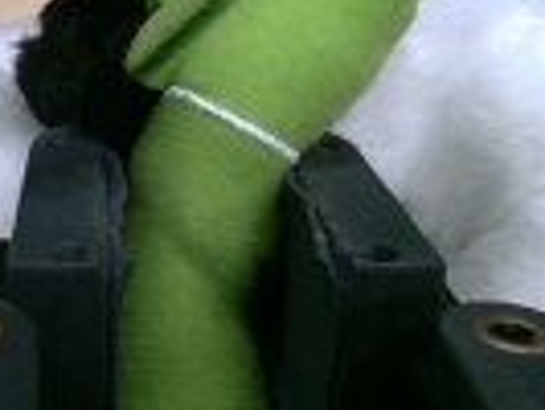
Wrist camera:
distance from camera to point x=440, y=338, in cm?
7.5 cm
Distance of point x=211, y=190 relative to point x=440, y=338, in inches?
1.1 in
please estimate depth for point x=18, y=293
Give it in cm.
7.3 cm
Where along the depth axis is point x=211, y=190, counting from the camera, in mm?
90 mm
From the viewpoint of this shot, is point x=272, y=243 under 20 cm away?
Yes
